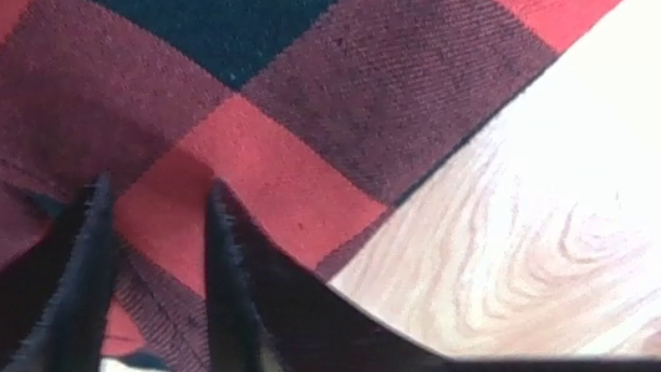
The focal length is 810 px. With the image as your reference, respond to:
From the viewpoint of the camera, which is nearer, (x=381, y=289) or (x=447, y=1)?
(x=447, y=1)

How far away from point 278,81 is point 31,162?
0.143 feet

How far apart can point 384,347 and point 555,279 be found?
129 millimetres

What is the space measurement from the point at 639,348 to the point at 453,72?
0.120 metres

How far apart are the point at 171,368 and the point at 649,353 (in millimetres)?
131

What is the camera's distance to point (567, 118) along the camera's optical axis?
168mm

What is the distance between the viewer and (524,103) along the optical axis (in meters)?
0.163

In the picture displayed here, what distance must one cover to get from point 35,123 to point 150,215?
0.027 m

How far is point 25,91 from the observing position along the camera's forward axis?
122 millimetres

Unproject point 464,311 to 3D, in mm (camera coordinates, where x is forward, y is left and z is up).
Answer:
(201, -29, -28)

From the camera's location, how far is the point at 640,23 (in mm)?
157

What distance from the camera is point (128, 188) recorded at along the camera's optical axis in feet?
0.453

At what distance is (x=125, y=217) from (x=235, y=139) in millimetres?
25

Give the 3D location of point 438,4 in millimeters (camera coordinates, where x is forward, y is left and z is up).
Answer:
(129, -16, 28)

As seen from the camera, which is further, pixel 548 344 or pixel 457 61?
pixel 548 344

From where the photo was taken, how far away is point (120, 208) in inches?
5.53

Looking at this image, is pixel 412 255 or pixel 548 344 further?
pixel 548 344

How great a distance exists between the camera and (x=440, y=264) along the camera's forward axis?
0.615 feet

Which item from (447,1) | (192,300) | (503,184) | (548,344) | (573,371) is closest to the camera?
(573,371)

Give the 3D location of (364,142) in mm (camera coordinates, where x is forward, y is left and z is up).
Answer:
(142, -5, 8)

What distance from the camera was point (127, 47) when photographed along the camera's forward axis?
121mm

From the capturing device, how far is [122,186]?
137mm

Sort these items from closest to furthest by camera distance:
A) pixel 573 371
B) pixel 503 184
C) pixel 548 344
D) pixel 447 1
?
pixel 573 371, pixel 447 1, pixel 503 184, pixel 548 344
